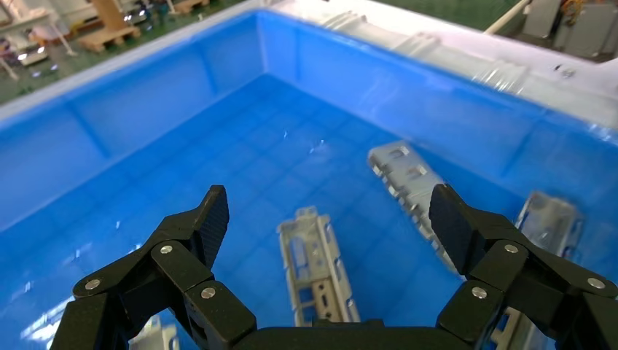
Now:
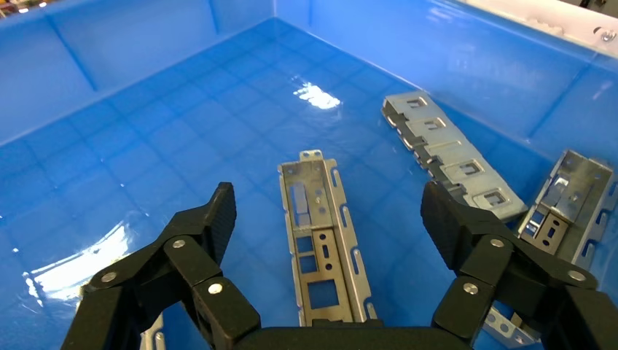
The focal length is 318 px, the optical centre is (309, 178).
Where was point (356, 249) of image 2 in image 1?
[350, 300]
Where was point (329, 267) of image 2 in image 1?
[328, 315]
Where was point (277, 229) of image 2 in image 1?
[279, 282]
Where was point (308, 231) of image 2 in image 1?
[308, 283]
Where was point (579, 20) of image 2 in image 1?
[541, 61]
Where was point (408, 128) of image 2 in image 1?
[392, 179]
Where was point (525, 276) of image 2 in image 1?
on the gripper
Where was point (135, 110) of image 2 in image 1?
[144, 173]
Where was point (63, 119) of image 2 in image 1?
[78, 186]
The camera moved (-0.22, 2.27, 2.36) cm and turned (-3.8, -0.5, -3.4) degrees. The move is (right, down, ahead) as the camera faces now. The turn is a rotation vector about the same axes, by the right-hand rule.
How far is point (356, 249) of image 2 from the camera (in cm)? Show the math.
Same point in image 1: (350, 300)
Lens distortion: small
With the camera's turn undone = (350, 300) rotated by (3.8, 0.5, 3.4) degrees = (345, 279)
Shift in y = 279 − 249 = 30 px
Pixels from centre = 279 − 178 = 101 px
Depth = (focal length × move down − pixels from centre × move ahead) ÷ shift = (318 × 2.27 − 101 × 2.36) ÷ 30 = (721.86 − 238.36) ÷ 30 = 483.5 ÷ 30 = 16.1 cm
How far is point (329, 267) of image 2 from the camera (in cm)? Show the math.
Same point in image 1: (328, 315)
Lens distortion: small
With the camera's turn undone = (328, 315) rotated by (3.8, 0.5, 3.4) degrees = (323, 292)
Shift in y = 292 − 267 = 25 px
Pixels from centre = 292 − 178 = 114 px
Depth = (focal length × move down − pixels from centre × move ahead) ÷ shift = (318 × 2.27 − 114 × 2.36) ÷ 25 = (721.86 − 269.04) ÷ 25 = 452.82 ÷ 25 = 18.1 cm
